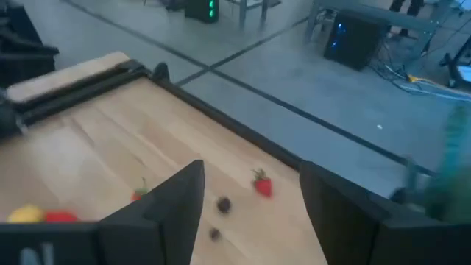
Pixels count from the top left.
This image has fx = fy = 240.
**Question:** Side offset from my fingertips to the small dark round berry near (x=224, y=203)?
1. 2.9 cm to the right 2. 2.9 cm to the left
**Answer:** 2.

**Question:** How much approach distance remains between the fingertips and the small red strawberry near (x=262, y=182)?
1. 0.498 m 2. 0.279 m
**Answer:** 2.

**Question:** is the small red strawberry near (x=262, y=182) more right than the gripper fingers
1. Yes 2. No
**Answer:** 1.

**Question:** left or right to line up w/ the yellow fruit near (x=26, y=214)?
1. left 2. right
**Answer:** 1.

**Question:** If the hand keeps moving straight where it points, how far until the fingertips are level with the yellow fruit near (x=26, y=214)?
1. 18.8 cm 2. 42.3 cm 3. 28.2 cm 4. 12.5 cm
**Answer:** 1.

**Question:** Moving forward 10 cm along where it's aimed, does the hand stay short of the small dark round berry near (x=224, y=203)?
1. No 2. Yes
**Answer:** 2.

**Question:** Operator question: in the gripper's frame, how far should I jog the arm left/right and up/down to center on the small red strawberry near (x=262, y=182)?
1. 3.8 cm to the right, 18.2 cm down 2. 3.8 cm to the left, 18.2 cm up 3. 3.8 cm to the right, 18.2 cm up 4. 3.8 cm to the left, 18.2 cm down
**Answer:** 1.

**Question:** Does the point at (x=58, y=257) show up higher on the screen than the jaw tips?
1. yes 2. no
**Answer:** 2.

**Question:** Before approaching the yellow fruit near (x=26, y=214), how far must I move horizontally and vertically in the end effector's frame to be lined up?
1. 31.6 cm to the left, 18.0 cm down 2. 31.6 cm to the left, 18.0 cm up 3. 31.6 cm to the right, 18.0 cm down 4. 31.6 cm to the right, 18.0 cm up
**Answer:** 1.

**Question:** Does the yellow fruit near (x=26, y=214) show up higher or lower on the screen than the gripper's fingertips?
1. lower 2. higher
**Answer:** 1.

